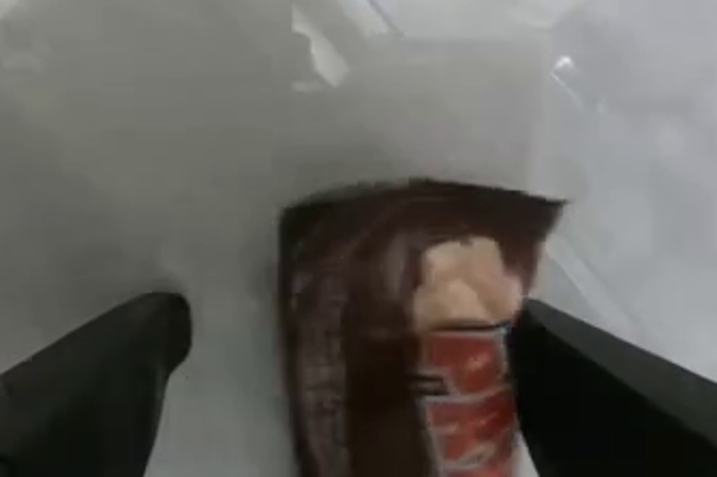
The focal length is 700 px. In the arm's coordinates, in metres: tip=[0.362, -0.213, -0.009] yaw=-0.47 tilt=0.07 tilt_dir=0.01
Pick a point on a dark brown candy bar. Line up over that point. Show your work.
Dark brown candy bar: at (412, 413)
Going straight down, the gripper lands at: (341, 319)
Gap right in the image ~ 0.008 m
Gap up in the image ~ -0.005 m
Image right, in the arm's axes = (cos(yaw), sin(yaw)) = (cos(-0.47), sin(-0.47)) = (0.892, -0.453)
Image up, in the arm's axes = (-sin(yaw), cos(yaw)) = (0.453, 0.892)
Move = gap right * image right + gap up * image up = 0.008 * (0.892, -0.453) + (-0.005) * (0.453, 0.892) = (0.005, -0.008) m
New position = tip + move = (0.362, -0.213) + (0.005, -0.008) = (0.367, -0.221) m
Length of the move = sqrt(0.005**2 + (-0.008)**2) = 0.009 m
Already lined up (within 0.02 m)? 0.009 < 0.02, so yes
